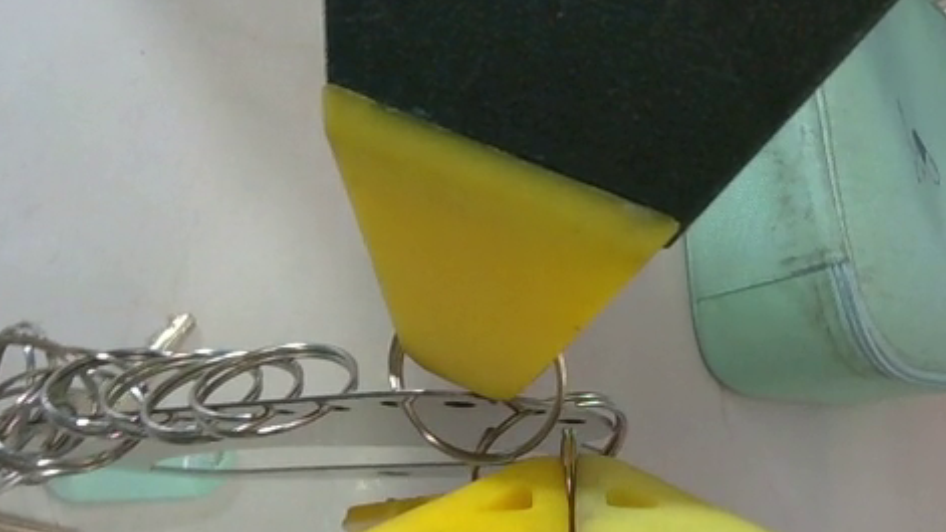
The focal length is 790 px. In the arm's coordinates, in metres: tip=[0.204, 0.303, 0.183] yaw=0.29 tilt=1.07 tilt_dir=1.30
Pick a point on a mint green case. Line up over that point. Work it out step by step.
Mint green case: at (856, 276)
Spot straight below the gripper: (118, 506)
Offset right in the image ≈ 0.257 m
Offset up in the image ≈ 0.101 m
Image right, in the arm's axes = (cos(yaw), sin(yaw)) = (cos(0.29), sin(0.29)) = (0.958, 0.286)
Image up, in the arm's axes = (-sin(yaw), cos(yaw)) = (-0.286, 0.958)
Move = offset right × image right + offset up × image up = 0.257 × (0.958, 0.286) + 0.101 × (-0.286, 0.958) = (0.217, 0.170) m
New position = tip + move = (0.204, 0.303) + (0.217, 0.170) = (0.421, 0.473) m
Distance to move = √(0.217² + 0.170²) = 0.276 m
Lined up before moving (within 0.02 m)? 0.276 ≥ 0.02, so no
